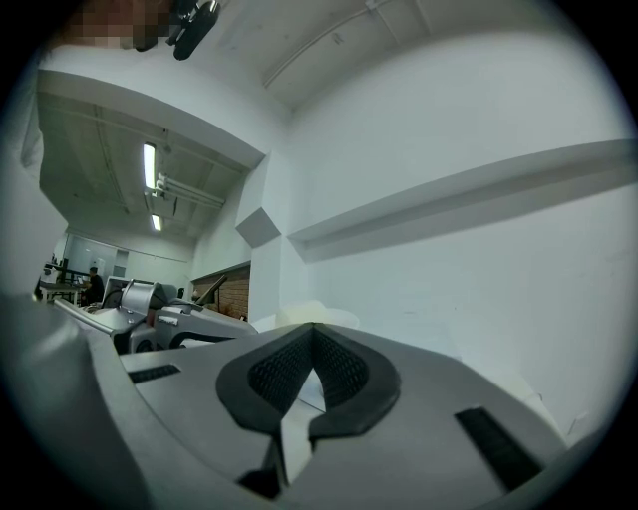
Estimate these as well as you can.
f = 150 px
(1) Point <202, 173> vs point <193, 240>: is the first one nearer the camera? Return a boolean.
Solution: True
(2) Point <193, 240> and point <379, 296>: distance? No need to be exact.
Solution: Roughly 6.2 metres
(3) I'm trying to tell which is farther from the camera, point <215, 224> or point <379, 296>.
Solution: Point <215, 224>
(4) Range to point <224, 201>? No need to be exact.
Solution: Roughly 2.6 metres
